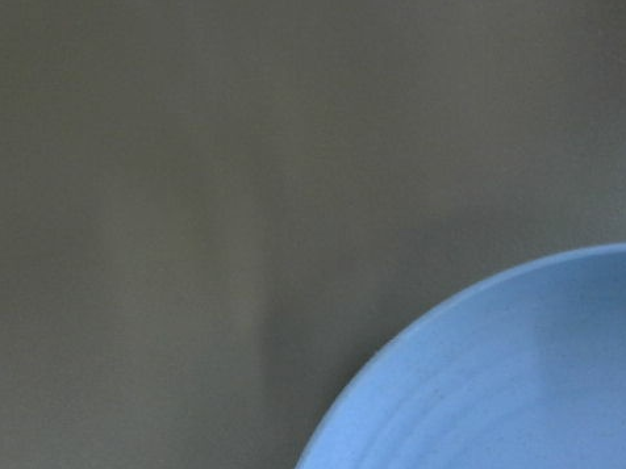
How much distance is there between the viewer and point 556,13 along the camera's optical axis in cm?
21.6

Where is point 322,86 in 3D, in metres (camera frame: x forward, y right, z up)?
(0.211, 0.003, 0.051)

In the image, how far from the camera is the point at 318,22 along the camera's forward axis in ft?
0.696

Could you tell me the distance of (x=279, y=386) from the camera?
20.4 centimetres

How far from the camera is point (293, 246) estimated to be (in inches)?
8.14

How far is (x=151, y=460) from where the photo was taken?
20.0 centimetres

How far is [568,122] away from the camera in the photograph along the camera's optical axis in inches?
8.39

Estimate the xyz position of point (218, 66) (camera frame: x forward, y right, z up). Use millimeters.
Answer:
(210, -32, 58)

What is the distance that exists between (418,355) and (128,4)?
15.3 centimetres

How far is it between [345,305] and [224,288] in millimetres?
41

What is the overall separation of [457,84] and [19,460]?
0.640ft

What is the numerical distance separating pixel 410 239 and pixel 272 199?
0.049 m

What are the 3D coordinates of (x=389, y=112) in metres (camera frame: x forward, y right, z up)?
(0.211, 0.026, 0.042)

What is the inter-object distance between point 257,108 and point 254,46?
0.022 meters

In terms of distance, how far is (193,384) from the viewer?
0.202 meters

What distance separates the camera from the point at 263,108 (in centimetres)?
21.0

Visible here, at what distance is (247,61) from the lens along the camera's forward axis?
0.690 ft
